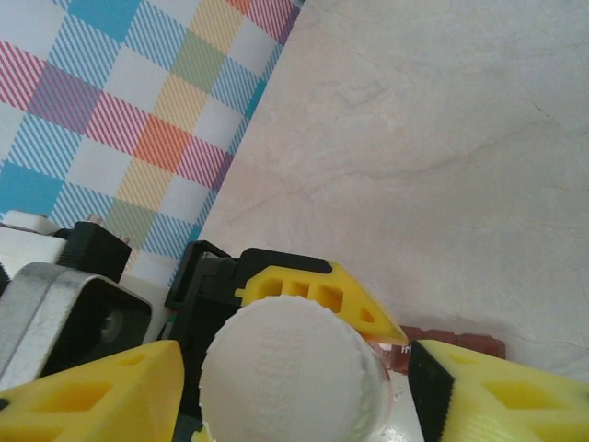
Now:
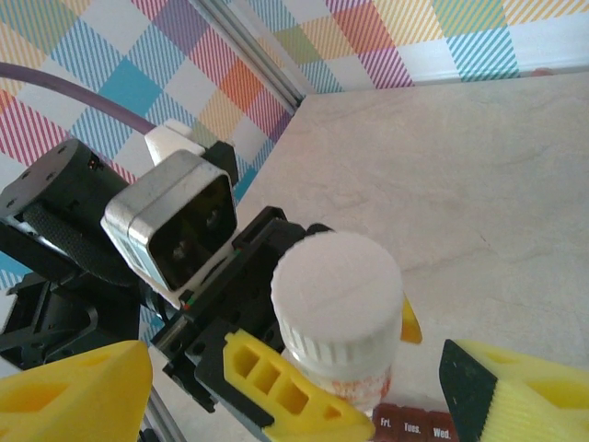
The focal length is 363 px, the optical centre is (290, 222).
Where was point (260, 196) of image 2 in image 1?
[270, 110]
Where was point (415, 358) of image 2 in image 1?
[446, 272]
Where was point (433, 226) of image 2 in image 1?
[470, 105]
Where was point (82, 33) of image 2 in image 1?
out of view
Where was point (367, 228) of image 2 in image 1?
[387, 123]
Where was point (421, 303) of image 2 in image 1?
[454, 204]
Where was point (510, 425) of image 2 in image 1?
on the gripper
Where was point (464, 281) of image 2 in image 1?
[510, 169]
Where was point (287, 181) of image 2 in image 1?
[297, 87]
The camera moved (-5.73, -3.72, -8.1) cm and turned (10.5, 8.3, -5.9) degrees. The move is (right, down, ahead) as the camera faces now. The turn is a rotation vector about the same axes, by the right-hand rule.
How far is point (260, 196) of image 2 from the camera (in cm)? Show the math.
Same point in image 1: (270, 110)
Lens distortion: small
Without the rotation = (270, 110) rotated by (-10.5, -8.3, 5.9) degrees = (226, 174)
Disparity in x = 226 - 260 = -34 px
Pixels from centre = 226 - 290 = -64 px
Depth = (focal length × move right - pixels from centre × move ahead) / disparity = (363 × (-5.73) - (-64) × (-8.1)) / (-34) = (-2079.99 - 518.4) / (-34) = -2598.39 / (-34) = 76.4 cm
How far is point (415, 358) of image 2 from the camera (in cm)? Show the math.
Same point in image 1: (446, 272)
Lens distortion: small
Without the rotation = (446, 272) rotated by (-10.5, -8.3, 5.9) degrees = (383, 351)
Disparity in x = 383 - 415 = -32 px
Pixels from centre = 383 - 290 = 93 px
Depth = (focal length × move right - pixels from centre × move ahead) / disparity = (363 × (-5.73) - 93 × (-8.1)) / (-32) = (-2079.99 - (-753.3)) / (-32) = -1326.69 / (-32) = 41.5 cm
